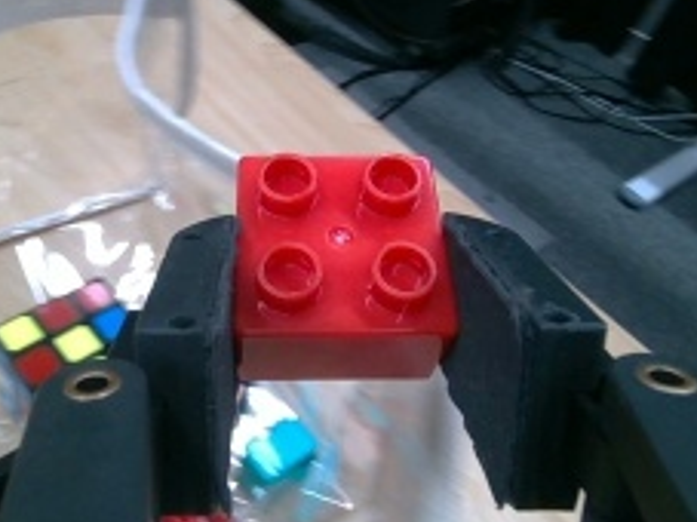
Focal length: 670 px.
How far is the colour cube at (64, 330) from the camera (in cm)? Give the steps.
Actual size ~ 5.7 cm
Edge pixels: (2, 376), (111, 296)
Size in pixels = sqrt((111 - 2)**2 + (376 - 296)**2) = 135 px
Depth = focal length * actual size / size in pixels = 670 * 5.7 / 135 = 28.3 cm
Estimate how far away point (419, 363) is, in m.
0.094
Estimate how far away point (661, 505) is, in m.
0.054
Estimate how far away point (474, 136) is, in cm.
170.1
